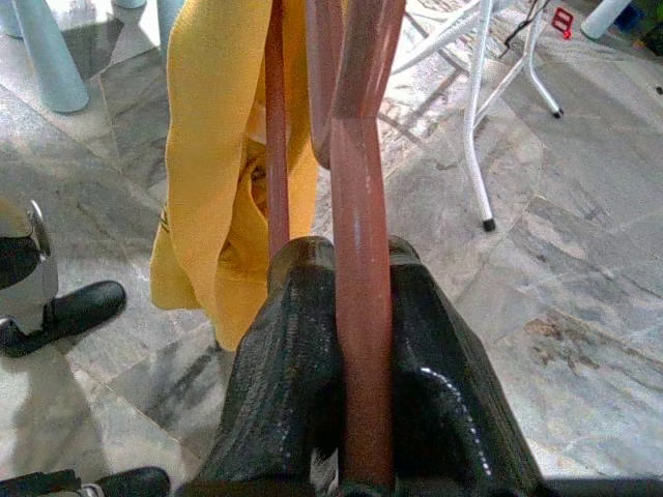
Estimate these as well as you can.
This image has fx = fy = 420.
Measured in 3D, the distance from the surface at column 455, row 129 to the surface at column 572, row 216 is 15.2in.
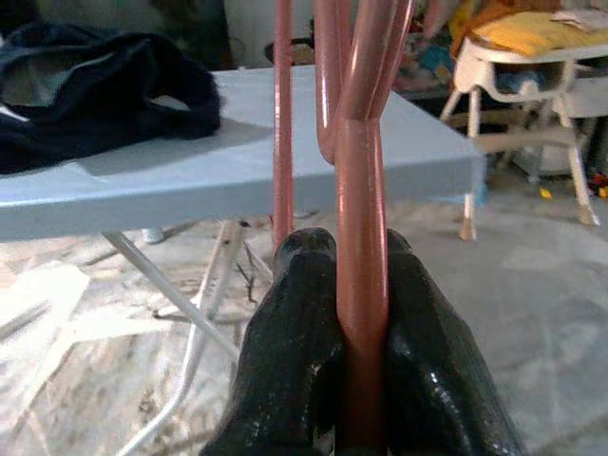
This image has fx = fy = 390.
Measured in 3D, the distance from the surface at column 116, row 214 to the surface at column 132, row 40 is 7.7in.
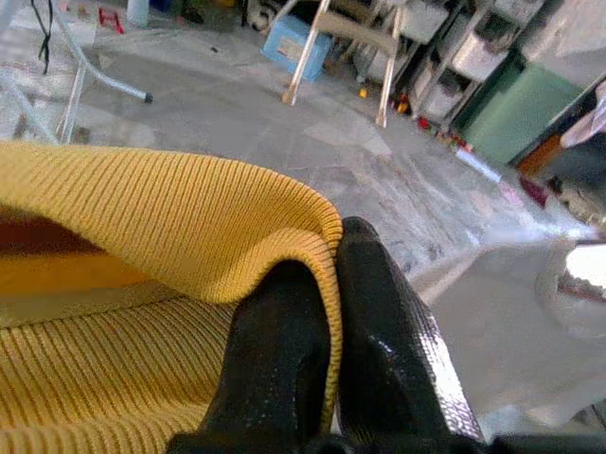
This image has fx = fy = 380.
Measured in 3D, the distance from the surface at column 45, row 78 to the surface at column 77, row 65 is 4.8in.
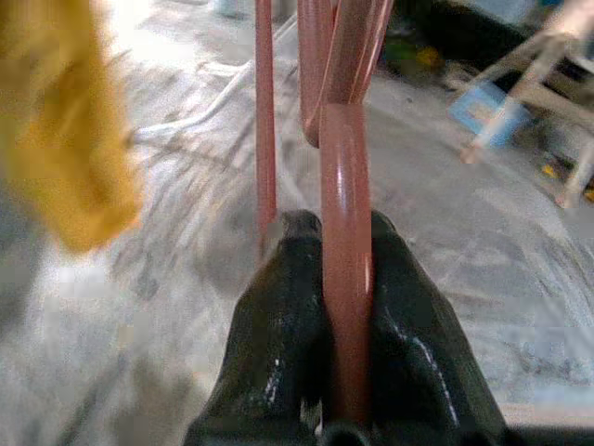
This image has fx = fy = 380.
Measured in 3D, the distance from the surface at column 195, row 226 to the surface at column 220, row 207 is 4.1in.
